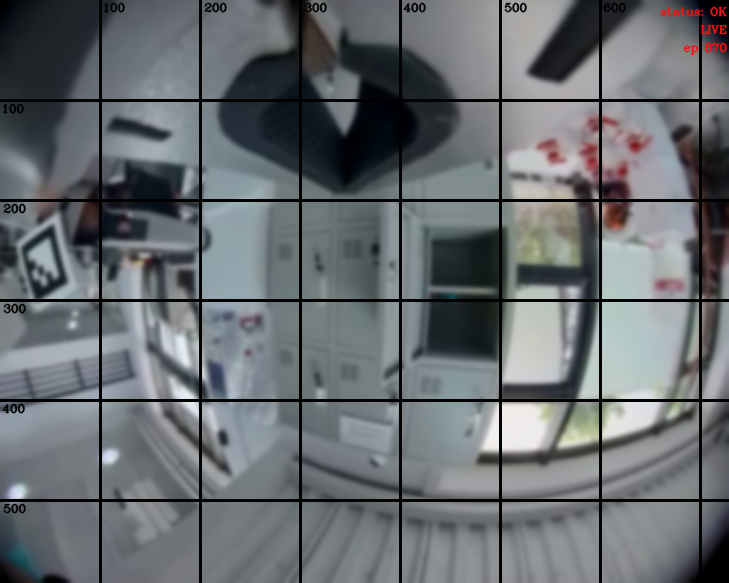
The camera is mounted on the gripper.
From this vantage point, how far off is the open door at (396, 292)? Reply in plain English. In camera coordinates, the open door at (396, 292) has a depth of 46.5 cm.
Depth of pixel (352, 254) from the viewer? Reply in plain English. From the viewpoint of this photo, pixel (352, 254) is 66.6 cm away.
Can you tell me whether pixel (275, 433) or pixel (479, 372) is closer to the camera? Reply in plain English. Between pixel (275, 433) and pixel (479, 372), the lens is nearest to pixel (479, 372).
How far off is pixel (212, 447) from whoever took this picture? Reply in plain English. The camera sees pixel (212, 447) at a depth of 238.1 cm.
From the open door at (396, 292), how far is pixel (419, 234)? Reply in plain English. The distance separating the open door at (396, 292) and pixel (419, 234) is roughly 21.8 cm.
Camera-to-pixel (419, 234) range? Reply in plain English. The distance from the camera to pixel (419, 234) is 56.7 cm.
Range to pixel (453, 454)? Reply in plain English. By my estimate, pixel (453, 454) is 59.6 cm from the camera.
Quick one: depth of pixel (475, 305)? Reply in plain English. Pixel (475, 305) is at a depth of 87.7 cm.
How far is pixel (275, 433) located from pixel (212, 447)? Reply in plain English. Pixel (275, 433) and pixel (212, 447) are 257.8 cm apart.
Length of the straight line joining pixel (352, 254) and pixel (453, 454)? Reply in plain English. The actual distance between pixel (352, 254) and pixel (453, 454) is close to 84.8 cm.
